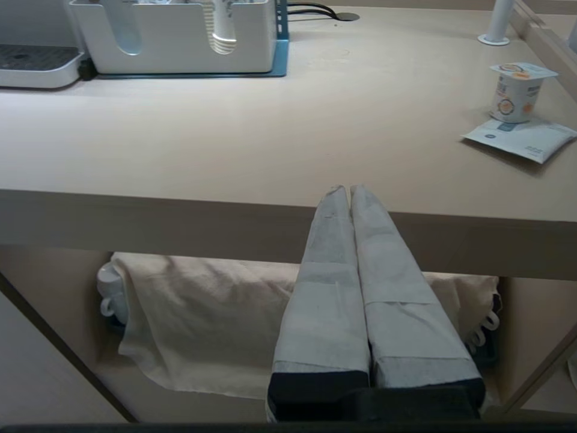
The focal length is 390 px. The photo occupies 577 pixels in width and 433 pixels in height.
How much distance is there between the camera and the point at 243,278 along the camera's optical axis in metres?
0.74

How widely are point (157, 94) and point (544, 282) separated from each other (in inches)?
25.36

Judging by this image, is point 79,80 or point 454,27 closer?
point 79,80

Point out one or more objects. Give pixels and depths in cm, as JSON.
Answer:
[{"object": "cup", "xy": [516, 91], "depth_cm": 46.2}, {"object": "table", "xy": [170, 156], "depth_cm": 47.1}]

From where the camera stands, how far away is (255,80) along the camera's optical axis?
0.61 m

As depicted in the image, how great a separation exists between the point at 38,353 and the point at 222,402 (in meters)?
0.34

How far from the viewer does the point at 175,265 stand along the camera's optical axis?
2.474 ft

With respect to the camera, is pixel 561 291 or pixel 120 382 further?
pixel 120 382

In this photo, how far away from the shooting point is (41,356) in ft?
2.40

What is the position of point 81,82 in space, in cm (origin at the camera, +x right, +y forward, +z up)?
(-31.6, 62.7, 20.5)

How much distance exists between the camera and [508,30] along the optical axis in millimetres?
740

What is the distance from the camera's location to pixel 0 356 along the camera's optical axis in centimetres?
74.8

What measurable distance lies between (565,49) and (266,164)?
53.8cm

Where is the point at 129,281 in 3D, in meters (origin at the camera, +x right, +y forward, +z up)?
(-0.295, 0.753, -0.122)

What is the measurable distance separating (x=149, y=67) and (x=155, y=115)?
0.13 metres

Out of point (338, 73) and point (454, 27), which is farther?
point (454, 27)

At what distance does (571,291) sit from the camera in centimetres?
50.7

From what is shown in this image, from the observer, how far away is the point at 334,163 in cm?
44.7
